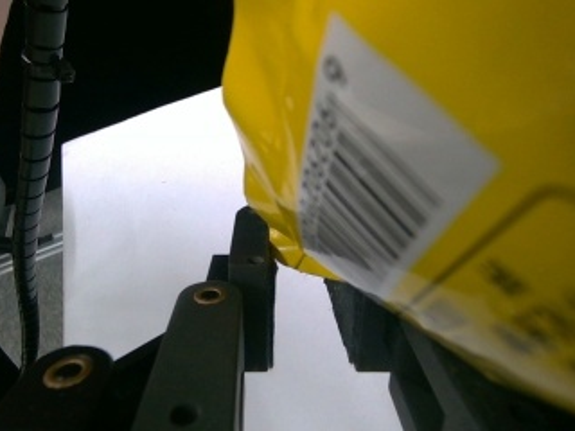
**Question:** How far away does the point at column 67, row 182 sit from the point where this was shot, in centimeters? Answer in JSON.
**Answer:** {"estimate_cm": 33.0}

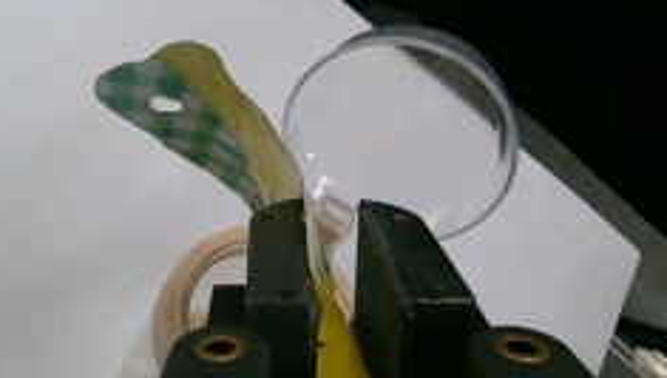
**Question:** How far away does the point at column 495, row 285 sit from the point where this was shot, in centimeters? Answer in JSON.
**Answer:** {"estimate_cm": 40.3}

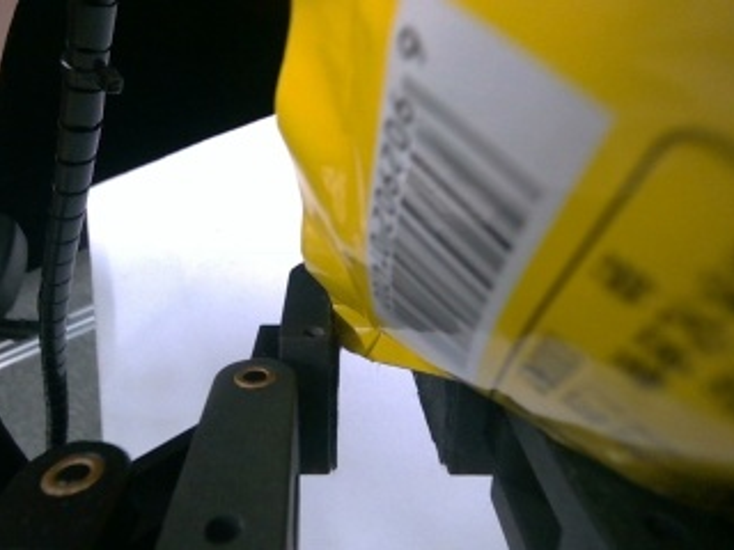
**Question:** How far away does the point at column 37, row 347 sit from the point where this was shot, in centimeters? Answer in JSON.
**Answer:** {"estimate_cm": 112.8}

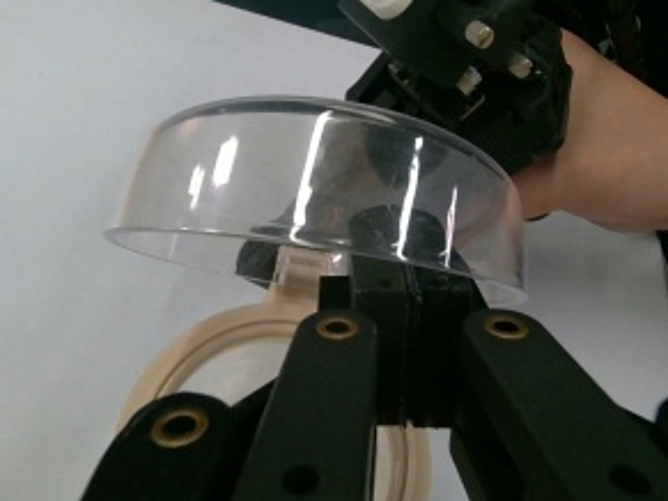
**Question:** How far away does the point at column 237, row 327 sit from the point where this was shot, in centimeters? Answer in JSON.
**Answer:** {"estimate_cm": 13.3}

